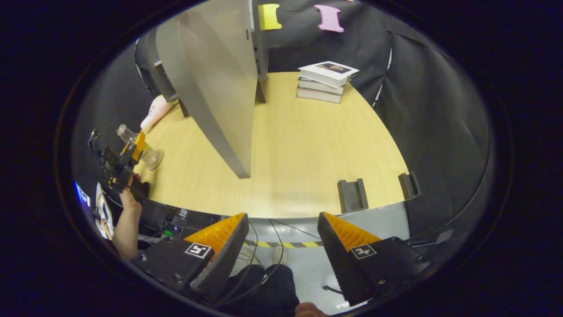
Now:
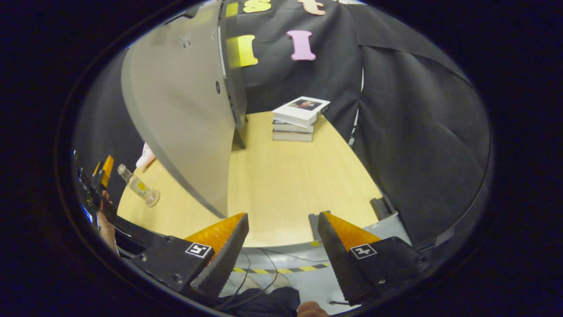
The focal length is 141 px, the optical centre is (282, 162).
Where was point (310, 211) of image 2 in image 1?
[339, 177]
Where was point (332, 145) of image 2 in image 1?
[360, 110]
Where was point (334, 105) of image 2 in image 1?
[360, 75]
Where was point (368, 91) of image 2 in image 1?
[395, 70]
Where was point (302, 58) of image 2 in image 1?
[330, 29]
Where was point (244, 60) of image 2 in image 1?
[268, 24]
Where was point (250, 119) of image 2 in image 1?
[271, 77]
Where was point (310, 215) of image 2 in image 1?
[341, 182]
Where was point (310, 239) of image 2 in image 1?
[337, 210]
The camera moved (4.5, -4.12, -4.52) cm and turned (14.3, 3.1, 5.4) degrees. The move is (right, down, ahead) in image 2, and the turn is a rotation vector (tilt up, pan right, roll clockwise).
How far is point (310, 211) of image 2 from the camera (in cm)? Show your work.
Match in image 1: (339, 177)
Lens distortion: too large to triangulate
Estimated depth ≈ 32.5 cm
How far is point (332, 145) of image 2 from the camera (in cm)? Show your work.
Match in image 1: (360, 110)
Lens distortion: too large to triangulate
Estimated depth ≈ 50.3 cm
